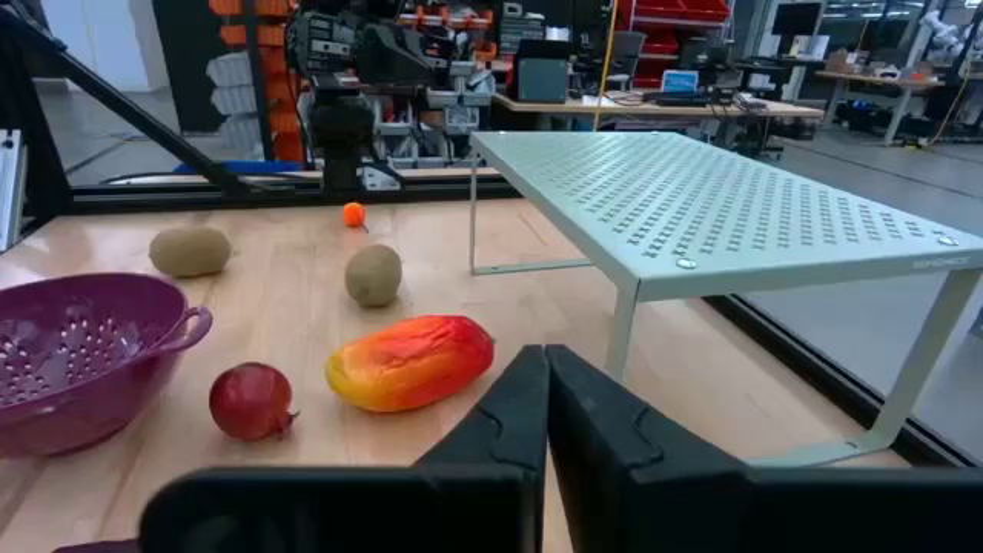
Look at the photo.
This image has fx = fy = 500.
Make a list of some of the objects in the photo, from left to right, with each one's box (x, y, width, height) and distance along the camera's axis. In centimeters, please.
1. purple colander: [0, 273, 212, 185]; 34.2 cm
2. wooden desk: [0, 200, 860, 353]; 48.7 cm
3. brown kiwi: [149, 226, 83, 52]; 50.0 cm
4. red storage bin: [269, 106, 31, 28]; 261.5 cm
5. red yellow mango: [326, 315, 169, 97]; 34.1 cm
6. brown kiwi: [346, 244, 56, 63]; 46.5 cm
7. metal shelf rack: [470, 132, 513, 333]; 29.7 cm
8. wooden desk: [495, 94, 328, 24]; 240.5 cm
9. red storage bin: [642, 31, 37, 24]; 498.2 cm
10. wooden desk: [816, 71, 129, 75]; 498.3 cm

